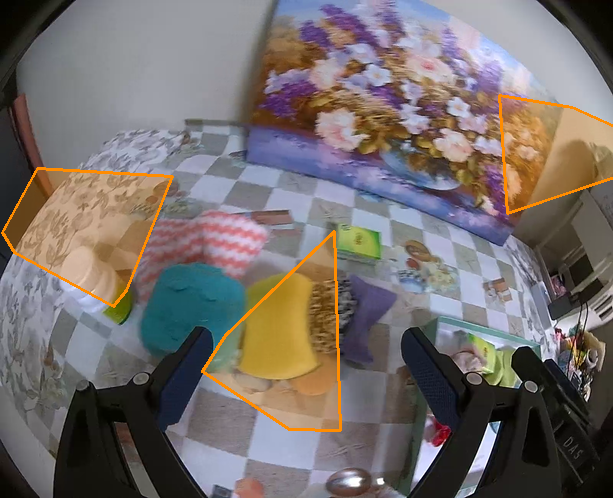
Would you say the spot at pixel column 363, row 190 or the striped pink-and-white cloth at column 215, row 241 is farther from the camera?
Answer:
The spot at pixel column 363, row 190.
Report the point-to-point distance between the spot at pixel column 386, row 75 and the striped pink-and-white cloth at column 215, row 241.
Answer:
14.1 inches.
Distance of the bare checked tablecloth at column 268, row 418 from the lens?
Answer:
7.9 inches.
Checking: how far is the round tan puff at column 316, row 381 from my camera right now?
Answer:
9.0 inches.
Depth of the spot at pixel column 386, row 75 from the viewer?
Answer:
10.5 inches.
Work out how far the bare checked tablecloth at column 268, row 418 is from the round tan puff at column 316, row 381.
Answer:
2.6 inches.
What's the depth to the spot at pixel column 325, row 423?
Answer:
8.1 inches.
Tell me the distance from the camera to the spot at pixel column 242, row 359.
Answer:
8.1 inches.
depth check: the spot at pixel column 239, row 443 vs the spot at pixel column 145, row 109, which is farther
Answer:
The spot at pixel column 145, row 109.
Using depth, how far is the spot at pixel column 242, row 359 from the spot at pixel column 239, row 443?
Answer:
3.7 inches.
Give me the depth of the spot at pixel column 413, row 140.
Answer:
13.0 inches.
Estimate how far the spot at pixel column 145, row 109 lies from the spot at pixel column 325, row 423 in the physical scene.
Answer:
29.5 inches.
